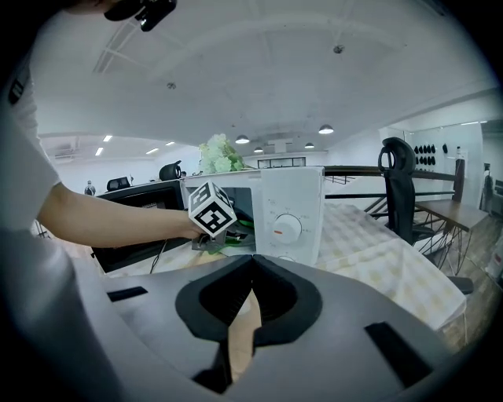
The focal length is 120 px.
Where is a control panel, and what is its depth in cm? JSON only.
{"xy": [288, 226], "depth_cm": 15.2}
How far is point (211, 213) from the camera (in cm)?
21.4
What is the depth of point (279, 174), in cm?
15.9
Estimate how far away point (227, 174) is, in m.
0.258
